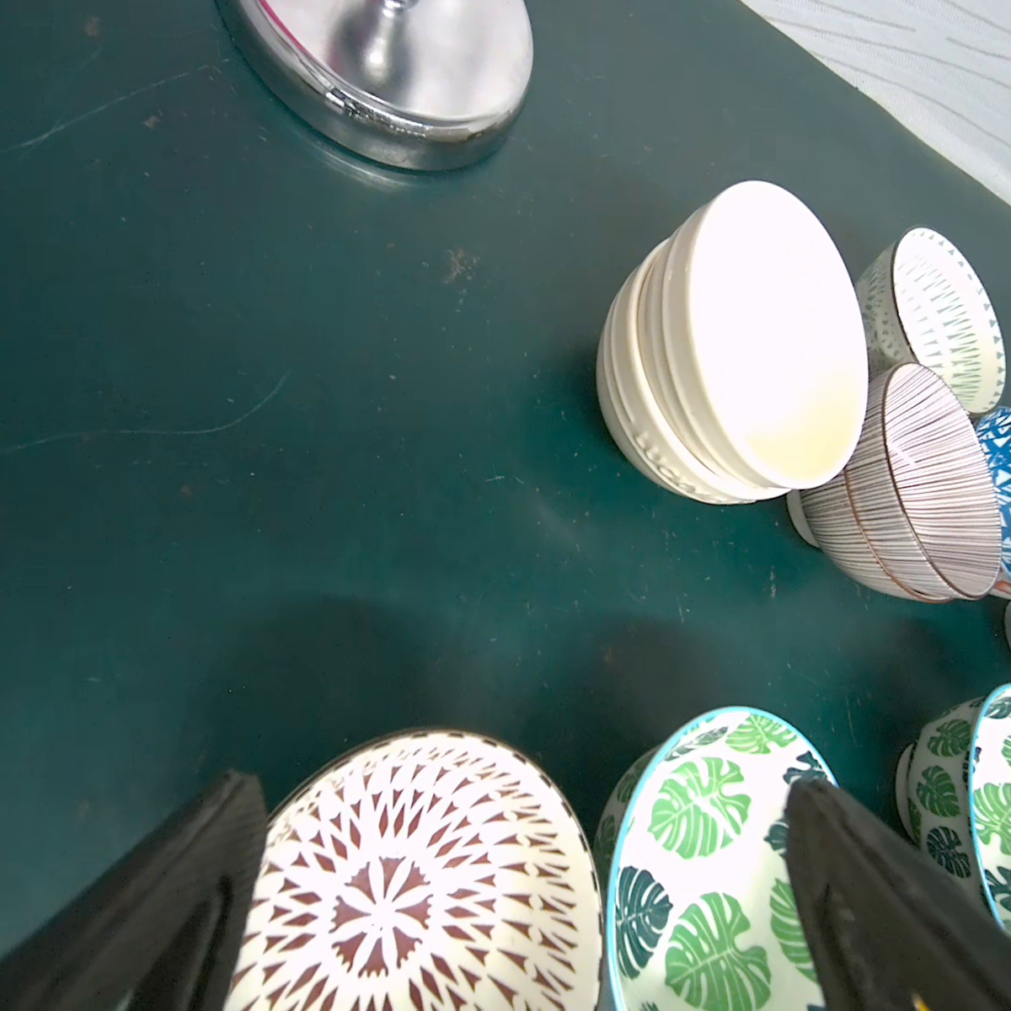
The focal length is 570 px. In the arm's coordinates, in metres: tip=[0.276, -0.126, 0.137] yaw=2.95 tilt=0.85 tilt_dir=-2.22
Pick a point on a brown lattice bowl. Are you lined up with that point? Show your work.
Brown lattice bowl: at (418, 882)
Spot straight below the gripper: (404, 749)
Offset right in the image ~ 0.017 m
Offset up in the image ~ -0.045 m
Image right, in the arm's axes = (cos(yaw), sin(yaw)) = (cos(2.95), sin(2.95)) = (-0.982, 0.190)
Image up, in the arm's axes = (-sin(yaw), cos(yaw)) = (-0.190, -0.982)
Move = offset right * image right + offset up * image up = 0.017 * (-0.982, 0.190) + (-0.045) * (-0.190, -0.982) = (-0.008, 0.047) m
Target = tip + move = (0.276, -0.126) + (-0.008, 0.047) = (0.268, -0.079) m
Distance to move = sqrt((-0.008)**2 + 0.047**2) = 0.048 m
Lined up (within 0.02 m)? 0.048 >= 0.02, so no
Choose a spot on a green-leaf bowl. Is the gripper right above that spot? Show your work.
Green-leaf bowl: at (704, 868)
Spot straight below the gripper: (404, 749)
Offset right in the image ~ 0.144 m
Offset up in the image ~ -0.059 m
Image right, in the arm's axes = (cos(yaw), sin(yaw)) = (cos(2.95), sin(2.95)) = (-0.982, 0.190)
Image up, in the arm's axes = (-sin(yaw), cos(yaw)) = (-0.190, -0.982)
Move = offset right * image right + offset up * image up = 0.144 * (-0.982, 0.190) + (-0.059) * (-0.190, -0.982) = (-0.130, 0.085) m
Target = tip + move = (0.276, -0.126) + (-0.130, 0.085) = (0.146, -0.041) m
Distance to move = sqrt((-0.130)**2 + 0.085**2) = 0.155 m
Lined up (within 0.02 m)? 0.155 >= 0.02, so no
